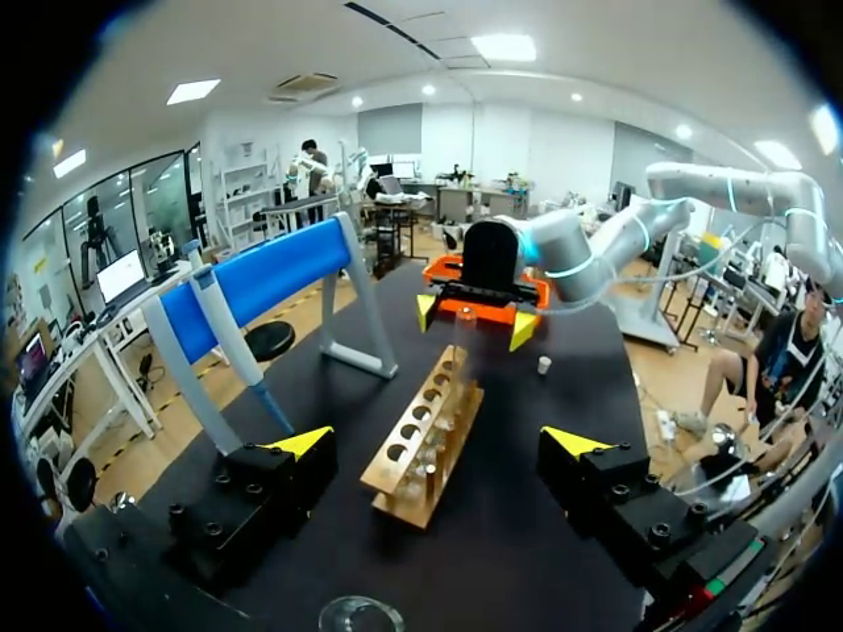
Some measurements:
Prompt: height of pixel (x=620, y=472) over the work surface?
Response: 27.1 cm

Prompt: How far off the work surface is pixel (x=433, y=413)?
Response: 8.6 cm

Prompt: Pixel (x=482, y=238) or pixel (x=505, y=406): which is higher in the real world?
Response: pixel (x=482, y=238)

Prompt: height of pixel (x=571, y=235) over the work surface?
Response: 25.6 cm

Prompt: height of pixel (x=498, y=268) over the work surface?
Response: 21.7 cm

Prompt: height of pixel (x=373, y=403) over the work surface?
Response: 0.0 cm

